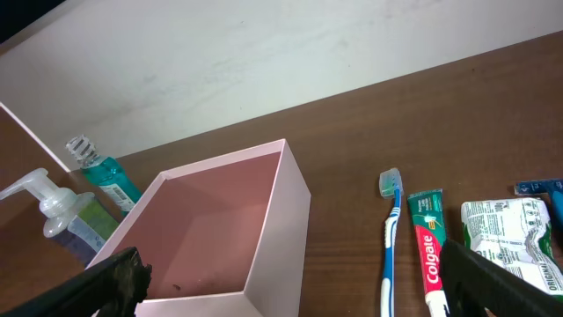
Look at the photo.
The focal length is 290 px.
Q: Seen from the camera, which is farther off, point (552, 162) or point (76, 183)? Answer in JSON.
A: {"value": "point (76, 183)"}
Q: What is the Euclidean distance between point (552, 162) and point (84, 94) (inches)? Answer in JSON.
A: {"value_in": 37.0}
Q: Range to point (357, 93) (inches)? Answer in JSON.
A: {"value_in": 22.8}
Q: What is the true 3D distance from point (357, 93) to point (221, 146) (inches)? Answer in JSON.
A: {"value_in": 12.2}
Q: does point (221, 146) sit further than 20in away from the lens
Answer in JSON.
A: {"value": true}
